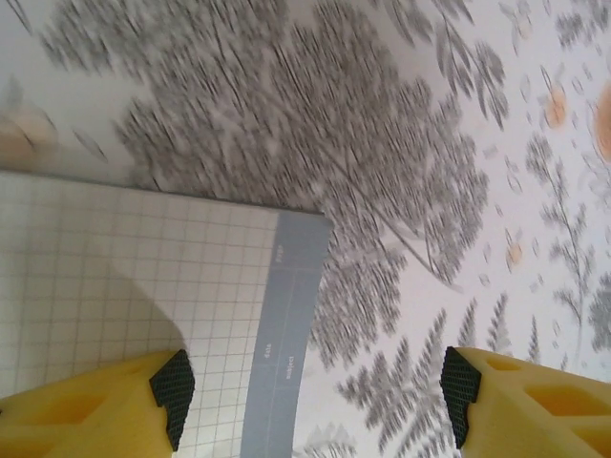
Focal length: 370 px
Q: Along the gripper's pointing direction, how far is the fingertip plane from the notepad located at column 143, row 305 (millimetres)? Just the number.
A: 10
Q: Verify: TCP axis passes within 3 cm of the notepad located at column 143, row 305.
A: Nope
